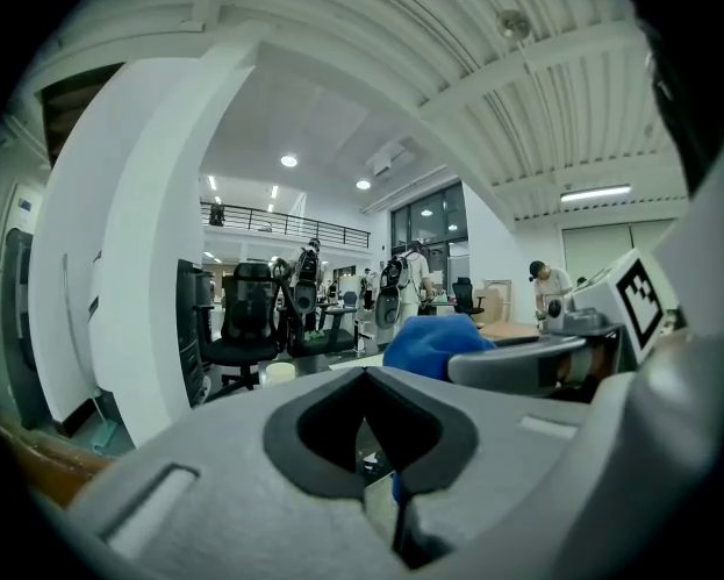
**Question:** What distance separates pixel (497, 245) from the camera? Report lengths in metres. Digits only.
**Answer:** 3.84

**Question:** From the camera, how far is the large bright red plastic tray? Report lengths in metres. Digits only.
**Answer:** Large bright red plastic tray not visible

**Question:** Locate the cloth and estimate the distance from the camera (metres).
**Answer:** (432, 341), 0.14 m

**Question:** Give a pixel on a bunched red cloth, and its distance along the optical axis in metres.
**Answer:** No bunched red cloth visible

